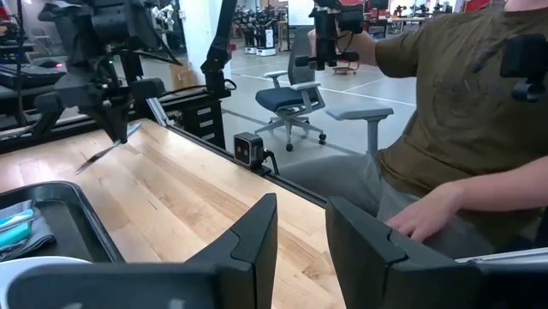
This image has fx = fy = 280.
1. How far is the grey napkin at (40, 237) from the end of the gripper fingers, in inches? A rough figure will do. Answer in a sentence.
The straight-line distance between the gripper tips and the grey napkin is 14 inches.
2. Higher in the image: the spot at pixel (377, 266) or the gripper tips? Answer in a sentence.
The gripper tips are higher in the image.
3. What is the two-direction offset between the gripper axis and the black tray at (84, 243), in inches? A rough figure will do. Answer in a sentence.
In the end effector's frame, pointing the fingers straight at the black tray at (84, 243) calls for a shift of 9 inches left and 6 inches down.
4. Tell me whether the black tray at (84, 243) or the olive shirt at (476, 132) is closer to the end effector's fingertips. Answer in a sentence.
Of the black tray and the olive shirt, the fingers are closer to the black tray.
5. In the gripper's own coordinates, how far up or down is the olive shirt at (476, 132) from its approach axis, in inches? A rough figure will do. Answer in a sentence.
The gripper's vertical error to the olive shirt at (476, 132), expressed in its own frame, is 2 inches down.
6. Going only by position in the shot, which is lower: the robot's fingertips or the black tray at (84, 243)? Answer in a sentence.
In the shot, the black tray at (84, 243) appears lower than the robot's fingertips.
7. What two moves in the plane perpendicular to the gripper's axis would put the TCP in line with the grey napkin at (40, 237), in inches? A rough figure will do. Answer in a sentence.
The sideways and vertical offset from the gripper's axis to the grey napkin at (40, 237) is 11 inches left and 5 inches down.
